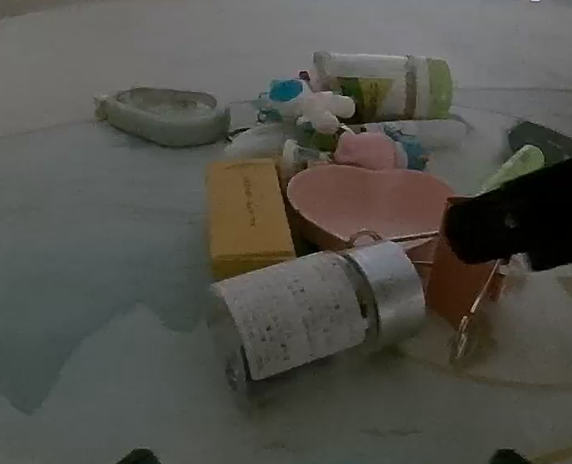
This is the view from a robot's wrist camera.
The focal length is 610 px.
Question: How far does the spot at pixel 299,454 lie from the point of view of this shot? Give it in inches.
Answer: roughly 6.8 in

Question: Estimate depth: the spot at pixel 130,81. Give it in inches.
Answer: roughly 16.9 in

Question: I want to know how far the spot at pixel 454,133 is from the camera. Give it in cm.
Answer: roughly 34.9 cm

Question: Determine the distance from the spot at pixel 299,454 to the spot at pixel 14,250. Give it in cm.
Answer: roughly 17.3 cm

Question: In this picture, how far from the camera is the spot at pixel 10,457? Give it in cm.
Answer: roughly 17.6 cm

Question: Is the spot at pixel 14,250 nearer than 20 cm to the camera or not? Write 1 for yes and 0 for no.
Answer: 0

